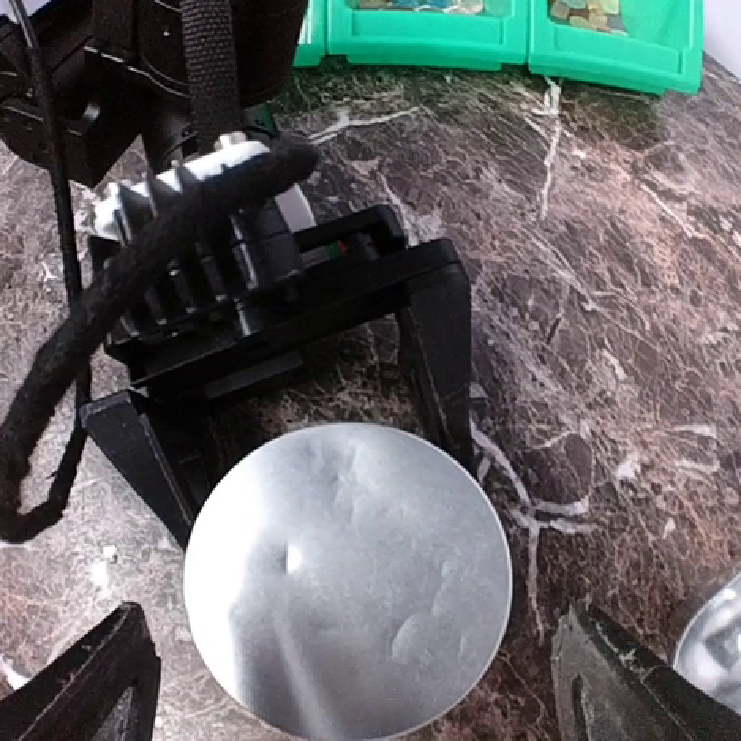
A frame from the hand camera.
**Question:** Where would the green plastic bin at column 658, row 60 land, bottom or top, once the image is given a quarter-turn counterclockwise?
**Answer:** top

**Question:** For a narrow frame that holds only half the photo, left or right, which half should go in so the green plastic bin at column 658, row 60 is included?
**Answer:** right

